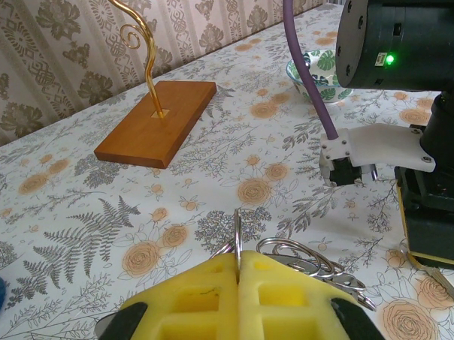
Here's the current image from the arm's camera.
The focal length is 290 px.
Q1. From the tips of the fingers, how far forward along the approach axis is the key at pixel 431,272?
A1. 11.8 cm.

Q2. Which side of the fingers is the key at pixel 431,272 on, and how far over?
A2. 17.3 cm to the right.

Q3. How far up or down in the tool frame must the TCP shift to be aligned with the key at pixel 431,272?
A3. 12.8 cm down.

